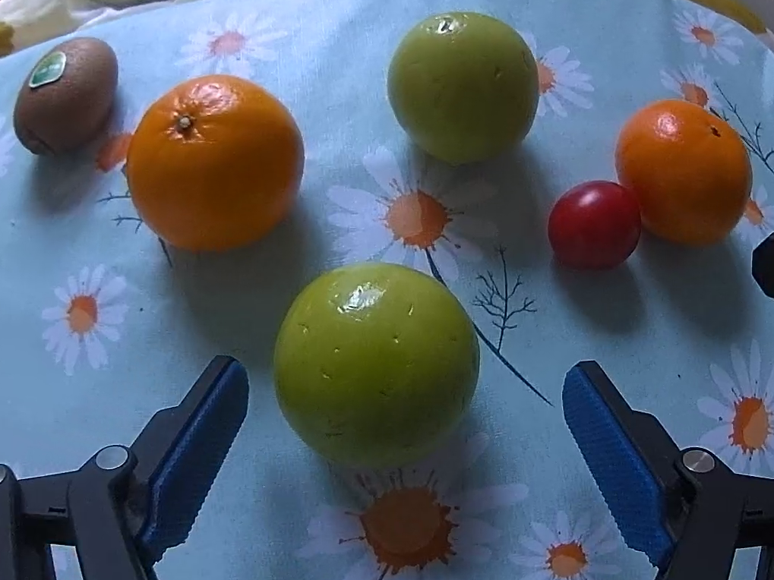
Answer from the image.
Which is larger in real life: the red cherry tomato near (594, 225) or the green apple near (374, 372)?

green apple

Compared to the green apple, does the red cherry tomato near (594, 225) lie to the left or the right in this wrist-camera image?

right

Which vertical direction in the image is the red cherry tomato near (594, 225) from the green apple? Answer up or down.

up

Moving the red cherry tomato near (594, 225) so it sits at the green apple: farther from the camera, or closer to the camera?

closer

